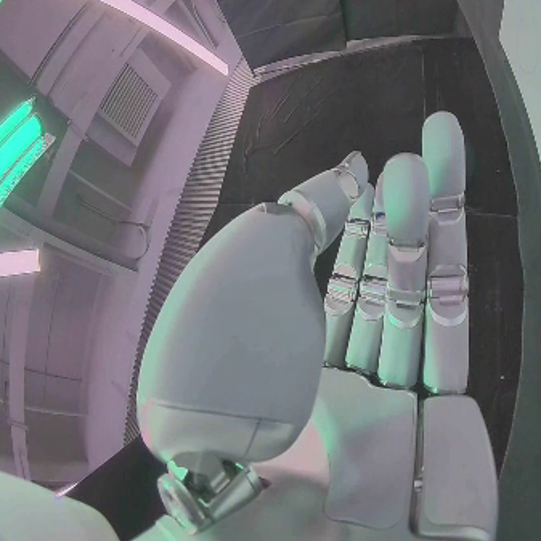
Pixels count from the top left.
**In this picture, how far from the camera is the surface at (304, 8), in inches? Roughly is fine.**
31 in.

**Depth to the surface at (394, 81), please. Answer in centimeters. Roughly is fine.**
76 cm.

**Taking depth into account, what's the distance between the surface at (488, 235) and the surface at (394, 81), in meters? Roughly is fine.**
0.72 m.

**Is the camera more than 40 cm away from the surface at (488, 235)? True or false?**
True.

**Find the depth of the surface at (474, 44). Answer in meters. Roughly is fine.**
0.55 m.

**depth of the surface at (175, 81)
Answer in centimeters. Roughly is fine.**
173 cm.

